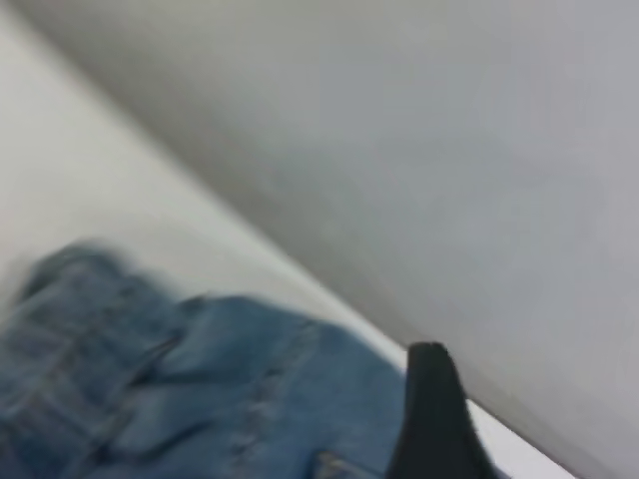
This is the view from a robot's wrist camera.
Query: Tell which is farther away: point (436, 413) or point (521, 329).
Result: point (521, 329)
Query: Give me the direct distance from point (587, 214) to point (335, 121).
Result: 152mm
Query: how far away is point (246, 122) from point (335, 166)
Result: 53mm
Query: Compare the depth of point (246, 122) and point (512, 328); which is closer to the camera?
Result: point (246, 122)
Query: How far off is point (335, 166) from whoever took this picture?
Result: 332mm
